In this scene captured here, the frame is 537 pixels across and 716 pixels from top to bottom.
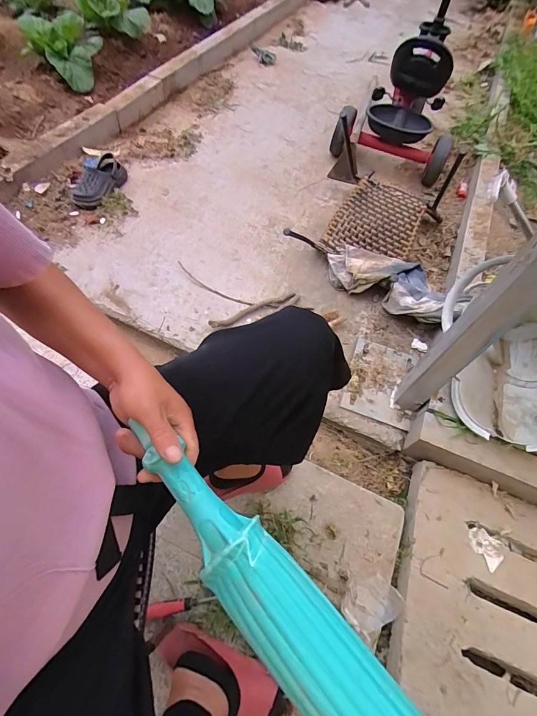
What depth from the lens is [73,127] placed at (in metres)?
1.436

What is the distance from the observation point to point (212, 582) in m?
0.290

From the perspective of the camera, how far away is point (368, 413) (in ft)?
2.943

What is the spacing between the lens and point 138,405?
0.328 m

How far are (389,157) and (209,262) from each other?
976 millimetres

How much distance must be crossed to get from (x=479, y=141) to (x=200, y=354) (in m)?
1.684

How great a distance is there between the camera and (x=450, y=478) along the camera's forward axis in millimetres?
824

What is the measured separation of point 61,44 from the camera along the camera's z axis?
1714 millimetres

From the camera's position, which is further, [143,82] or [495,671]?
[143,82]

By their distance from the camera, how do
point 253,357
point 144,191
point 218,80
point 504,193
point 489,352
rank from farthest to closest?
point 218,80
point 144,191
point 489,352
point 504,193
point 253,357

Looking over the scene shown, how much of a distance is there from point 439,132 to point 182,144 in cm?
126.2

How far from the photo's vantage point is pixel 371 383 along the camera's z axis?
0.937 metres

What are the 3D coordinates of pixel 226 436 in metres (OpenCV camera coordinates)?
(-0.061, 0.115, 0.505)

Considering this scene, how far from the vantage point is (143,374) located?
0.350 metres

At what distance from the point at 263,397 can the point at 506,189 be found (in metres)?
0.514

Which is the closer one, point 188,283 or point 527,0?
point 188,283

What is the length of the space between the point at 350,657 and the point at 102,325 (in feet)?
1.233

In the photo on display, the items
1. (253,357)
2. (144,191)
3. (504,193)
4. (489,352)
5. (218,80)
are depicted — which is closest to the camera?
(253,357)

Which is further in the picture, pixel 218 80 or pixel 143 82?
pixel 218 80

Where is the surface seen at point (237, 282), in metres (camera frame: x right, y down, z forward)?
(-0.101, -0.248, 1.137)

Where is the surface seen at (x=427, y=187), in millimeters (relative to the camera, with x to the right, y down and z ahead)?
(661, -710, 1447)

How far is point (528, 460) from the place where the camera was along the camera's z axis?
770 mm

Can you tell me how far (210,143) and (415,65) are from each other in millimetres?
943
